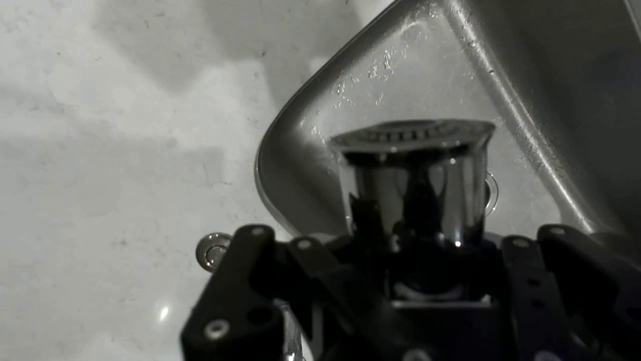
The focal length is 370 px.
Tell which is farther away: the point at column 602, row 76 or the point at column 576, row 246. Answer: When the point at column 602, row 76 and the point at column 576, row 246 are compared by camera distance, the farther is the point at column 602, row 76.
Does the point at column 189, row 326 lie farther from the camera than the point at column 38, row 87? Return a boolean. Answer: False
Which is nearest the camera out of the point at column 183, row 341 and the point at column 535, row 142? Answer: Weighing the point at column 183, row 341 against the point at column 535, row 142 for camera distance, the nearer is the point at column 183, row 341.
